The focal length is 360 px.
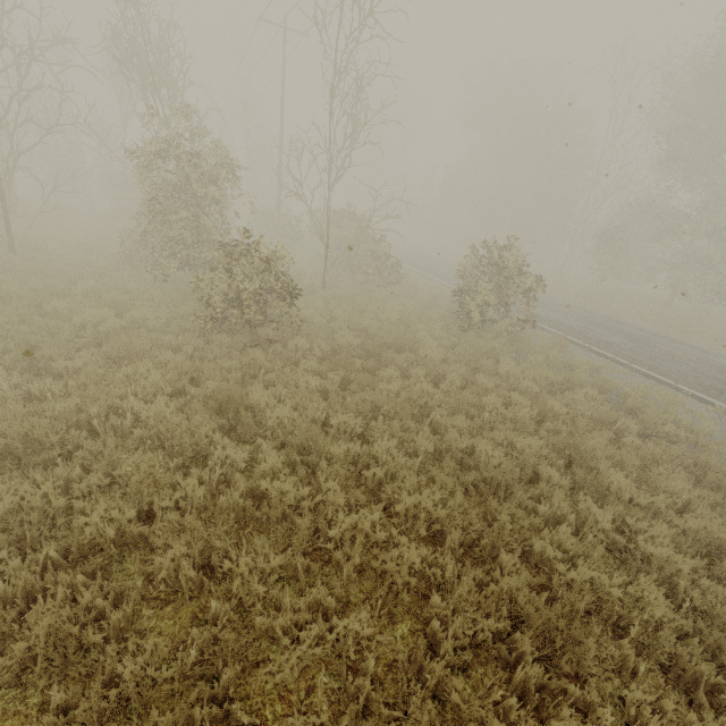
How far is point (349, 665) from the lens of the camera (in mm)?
3375

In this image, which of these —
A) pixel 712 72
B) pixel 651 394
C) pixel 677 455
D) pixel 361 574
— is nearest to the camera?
pixel 361 574

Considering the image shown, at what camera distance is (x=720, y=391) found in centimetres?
1067

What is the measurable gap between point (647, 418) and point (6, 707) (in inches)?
401

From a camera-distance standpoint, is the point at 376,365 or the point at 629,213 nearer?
the point at 376,365

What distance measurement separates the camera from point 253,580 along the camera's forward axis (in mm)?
3641

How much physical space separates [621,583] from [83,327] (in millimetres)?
10803

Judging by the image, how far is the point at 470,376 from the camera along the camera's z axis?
9.04 metres

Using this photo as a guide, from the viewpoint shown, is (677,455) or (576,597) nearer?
(576,597)

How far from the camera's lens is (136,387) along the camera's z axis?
6.25 metres

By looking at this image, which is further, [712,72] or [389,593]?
[712,72]

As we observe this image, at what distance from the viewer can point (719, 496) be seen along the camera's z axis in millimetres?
6172

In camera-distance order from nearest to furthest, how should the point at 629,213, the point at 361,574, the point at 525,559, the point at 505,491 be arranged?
the point at 361,574, the point at 525,559, the point at 505,491, the point at 629,213

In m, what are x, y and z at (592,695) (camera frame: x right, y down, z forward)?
(2.06, 2.99, 3.26)

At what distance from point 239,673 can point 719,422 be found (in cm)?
1184

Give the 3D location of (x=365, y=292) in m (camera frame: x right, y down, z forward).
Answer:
(0.11, -2.79, 14.29)

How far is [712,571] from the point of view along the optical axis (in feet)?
15.9

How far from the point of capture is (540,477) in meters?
6.06

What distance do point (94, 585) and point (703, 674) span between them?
233 inches

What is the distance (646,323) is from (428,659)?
2253 cm

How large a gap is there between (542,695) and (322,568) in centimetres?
240

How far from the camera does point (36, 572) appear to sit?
348 cm
